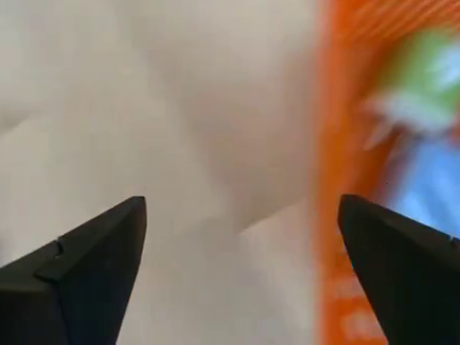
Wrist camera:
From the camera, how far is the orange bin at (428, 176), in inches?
6.0 in
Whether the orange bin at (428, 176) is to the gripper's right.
yep
